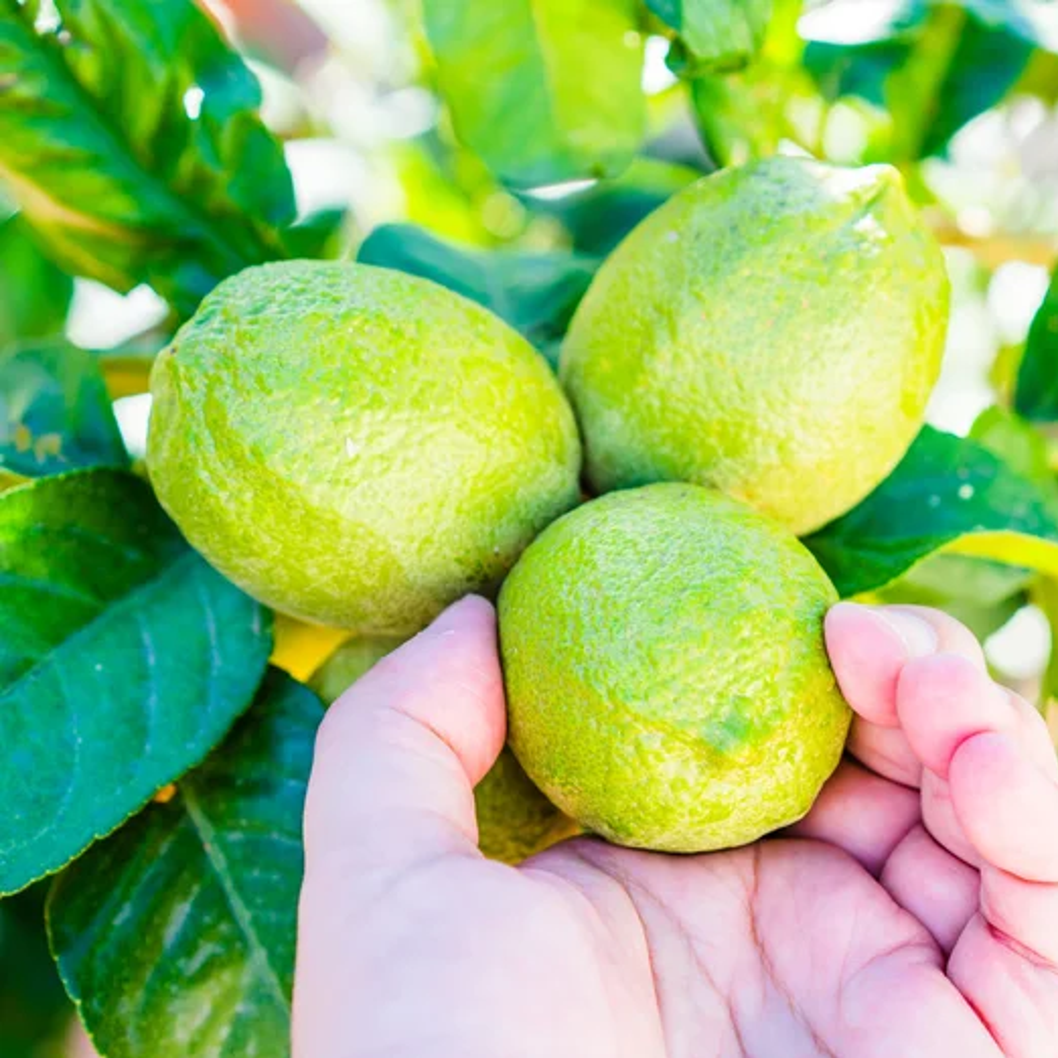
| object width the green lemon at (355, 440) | 6 centimetres |
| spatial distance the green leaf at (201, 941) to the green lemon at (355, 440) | 9 centimetres |
